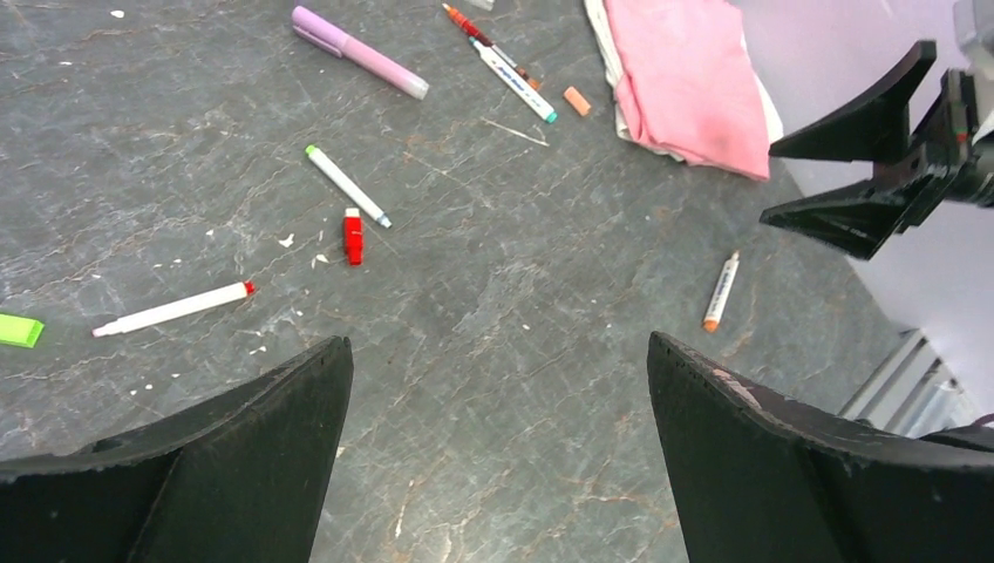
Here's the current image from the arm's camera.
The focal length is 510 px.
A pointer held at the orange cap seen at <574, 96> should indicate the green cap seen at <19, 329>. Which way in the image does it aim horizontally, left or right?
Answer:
left
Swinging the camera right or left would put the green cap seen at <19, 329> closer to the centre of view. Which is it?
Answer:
left
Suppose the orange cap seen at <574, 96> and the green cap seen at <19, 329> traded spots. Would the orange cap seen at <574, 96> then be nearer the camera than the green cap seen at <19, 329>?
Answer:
yes
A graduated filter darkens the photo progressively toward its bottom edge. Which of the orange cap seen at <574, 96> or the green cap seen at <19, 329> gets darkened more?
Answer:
the green cap
